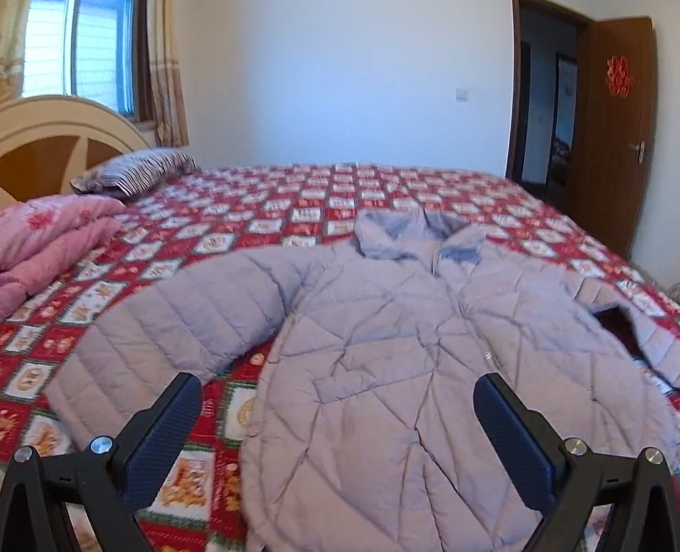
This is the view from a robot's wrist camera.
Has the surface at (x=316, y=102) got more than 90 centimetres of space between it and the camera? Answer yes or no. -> Yes
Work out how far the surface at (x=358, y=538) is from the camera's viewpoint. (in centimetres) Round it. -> The surface at (x=358, y=538) sits about 17 centimetres away.
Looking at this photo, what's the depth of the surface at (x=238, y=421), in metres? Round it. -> I'd say 0.30 metres.
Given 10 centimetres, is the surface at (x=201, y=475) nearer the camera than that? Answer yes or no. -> No
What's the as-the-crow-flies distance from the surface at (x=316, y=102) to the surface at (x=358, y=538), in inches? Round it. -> My estimate is 87 inches.
